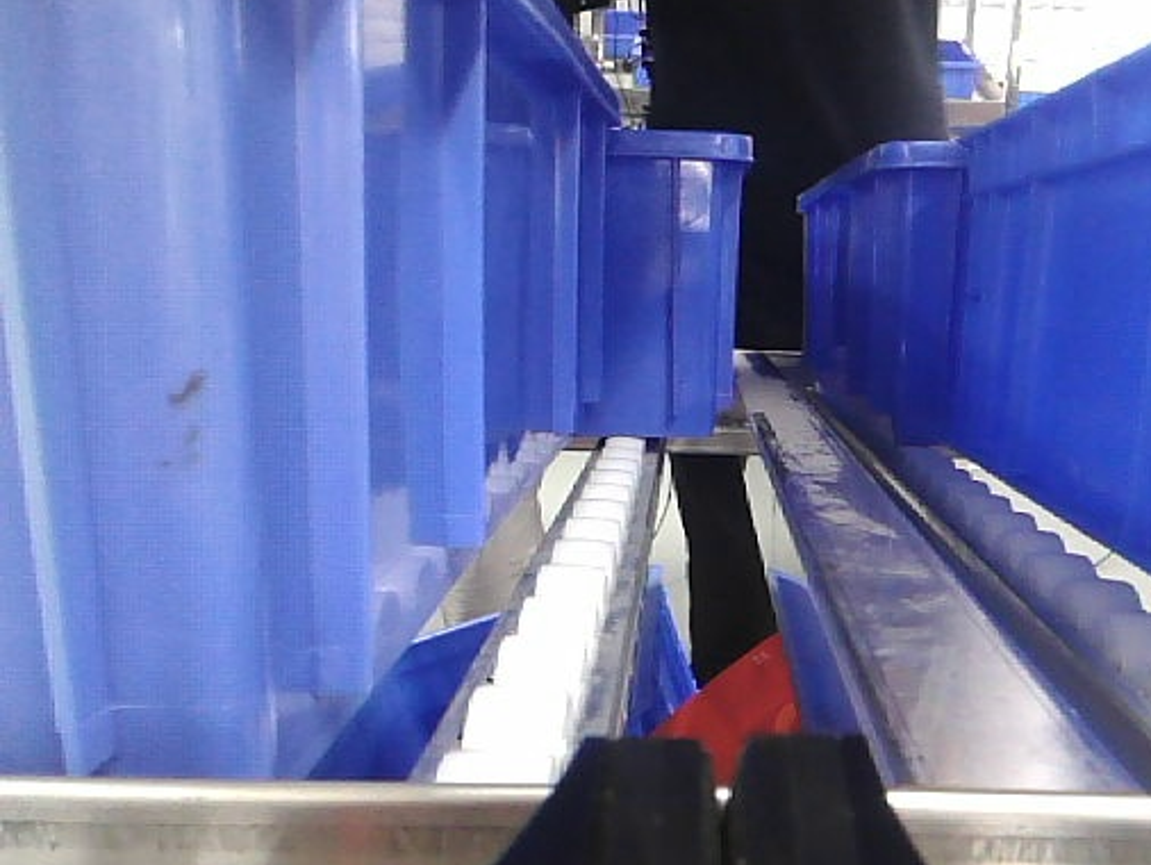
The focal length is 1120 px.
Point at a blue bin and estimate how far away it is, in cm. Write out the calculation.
Location: (888, 260)
Opposite edges: (879, 410), (885, 146)
Size in pixels = sqrt((885 - 879)^2 + (410 - 146)^2) = 264 px
Physical size ≈ 15.0 cm
Distance from the camera = focal length * physical size / size in pixels = 1120 * 15.0 / 264 = 63.6 cm
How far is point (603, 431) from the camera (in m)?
0.679
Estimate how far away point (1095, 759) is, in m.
0.235
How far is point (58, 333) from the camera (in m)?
0.193
